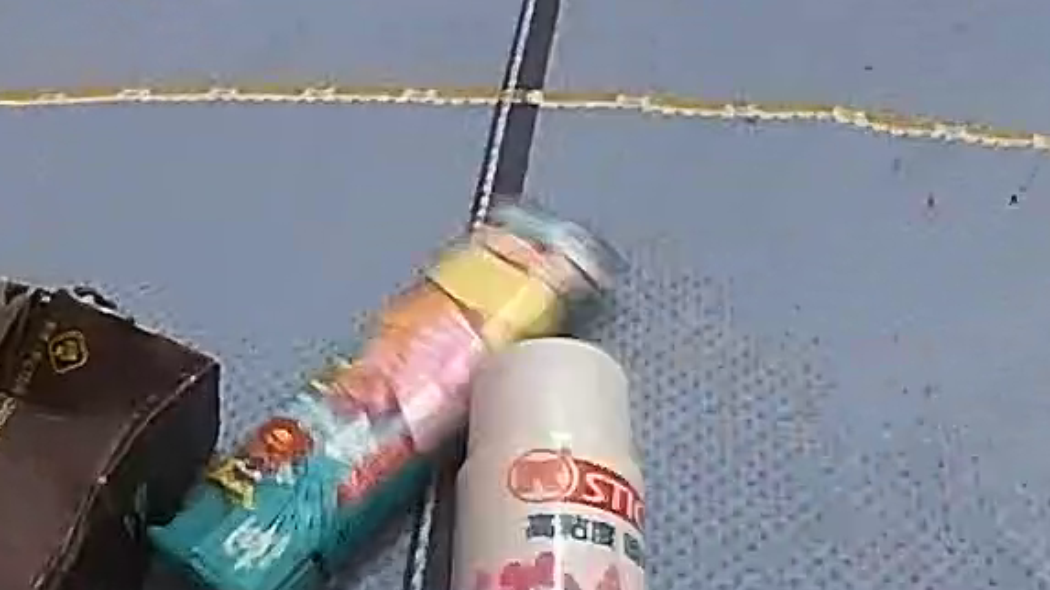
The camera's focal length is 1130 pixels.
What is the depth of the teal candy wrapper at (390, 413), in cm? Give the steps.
Physical span ≈ 2.0 cm
Opposite edges: (338, 363), (437, 458)
Span in the image = √((437 − 338)² + (458 − 363)²) = 137 px
Distance from the camera = focal length × physical span / span in the image = 1130 × 2.0 / 137 = 16.5 cm
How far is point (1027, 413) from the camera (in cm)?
16.1
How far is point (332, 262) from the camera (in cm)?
18.6
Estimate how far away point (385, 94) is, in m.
0.216
